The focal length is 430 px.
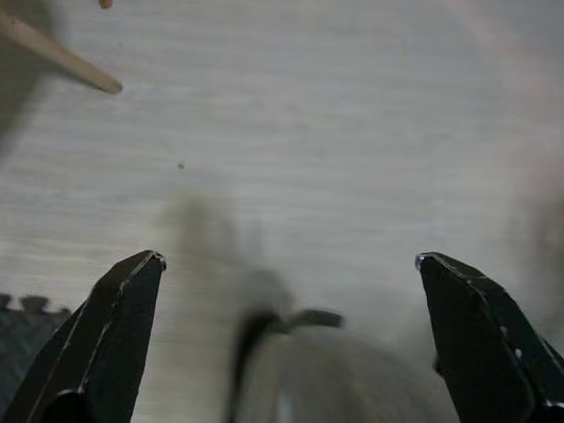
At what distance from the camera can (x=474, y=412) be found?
0.271ft

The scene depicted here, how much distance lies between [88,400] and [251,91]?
2.285 feet

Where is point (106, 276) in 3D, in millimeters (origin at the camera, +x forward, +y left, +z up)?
(89, 37, -14)

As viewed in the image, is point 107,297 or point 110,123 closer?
point 107,297

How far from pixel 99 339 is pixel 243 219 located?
2.012ft

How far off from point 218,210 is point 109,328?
2.016ft

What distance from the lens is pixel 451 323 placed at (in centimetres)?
9.5

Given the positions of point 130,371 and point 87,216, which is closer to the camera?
point 130,371

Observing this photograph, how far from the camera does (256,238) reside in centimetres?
67.9

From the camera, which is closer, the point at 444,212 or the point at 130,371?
the point at 130,371

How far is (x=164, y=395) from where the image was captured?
63.3 cm

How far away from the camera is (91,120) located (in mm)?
695

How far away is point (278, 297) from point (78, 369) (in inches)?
23.85

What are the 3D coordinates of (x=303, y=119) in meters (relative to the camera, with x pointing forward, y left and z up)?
(0.722, -0.035, 0.153)

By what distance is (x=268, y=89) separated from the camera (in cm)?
72.6

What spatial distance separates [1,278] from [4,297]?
2.8cm

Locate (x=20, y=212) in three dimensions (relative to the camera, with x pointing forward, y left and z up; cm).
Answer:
(66.7, 41.4, -0.1)

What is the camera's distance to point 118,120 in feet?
2.29

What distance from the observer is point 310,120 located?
722 mm

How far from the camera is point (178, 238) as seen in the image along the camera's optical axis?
26.51 inches

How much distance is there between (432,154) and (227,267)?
0.39 metres
